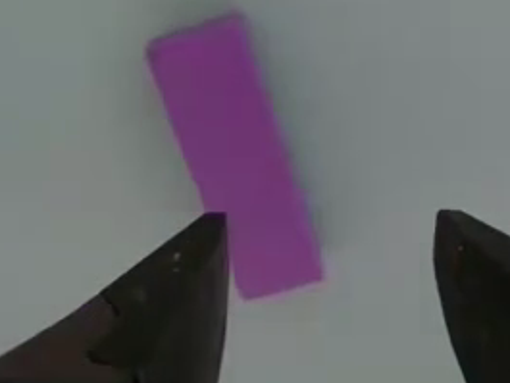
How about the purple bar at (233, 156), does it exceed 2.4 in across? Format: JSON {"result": false}
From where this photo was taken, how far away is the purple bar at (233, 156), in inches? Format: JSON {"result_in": 6.1}
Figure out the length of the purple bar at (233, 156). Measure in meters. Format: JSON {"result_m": 0.073}
